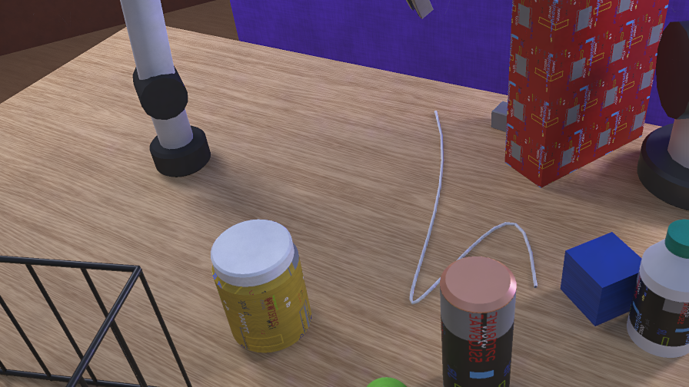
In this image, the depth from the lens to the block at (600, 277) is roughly 22.8 inches.
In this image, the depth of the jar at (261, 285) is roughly 22.2 inches.
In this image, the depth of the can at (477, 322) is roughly 18.5 inches.
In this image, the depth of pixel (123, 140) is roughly 36.2 inches.
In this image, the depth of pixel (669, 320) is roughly 21.3 inches.
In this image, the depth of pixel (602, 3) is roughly 25.3 inches.
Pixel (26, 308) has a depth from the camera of 27.4 inches.
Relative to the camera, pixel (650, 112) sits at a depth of 42.6 inches.
